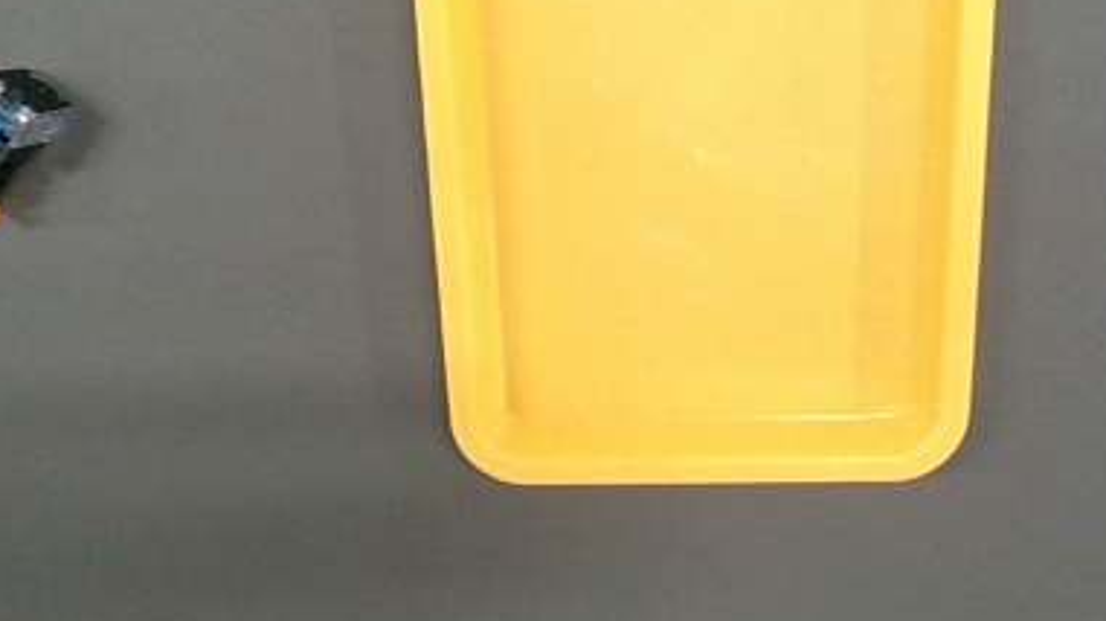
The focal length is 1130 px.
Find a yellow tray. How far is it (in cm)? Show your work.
Position in the image: (703, 1)
Endpoints: (427, 133), (985, 128)
Size in pixels = √((985 - 427)² + (133 - 128)²) = 558 px
Real size ≈ 26.2 cm
Depth = focal length × real size / size in pixels = 1130 × 26.2 / 558 = 53.1 cm
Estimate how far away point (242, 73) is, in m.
0.56
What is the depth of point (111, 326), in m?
0.61
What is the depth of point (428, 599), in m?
0.65
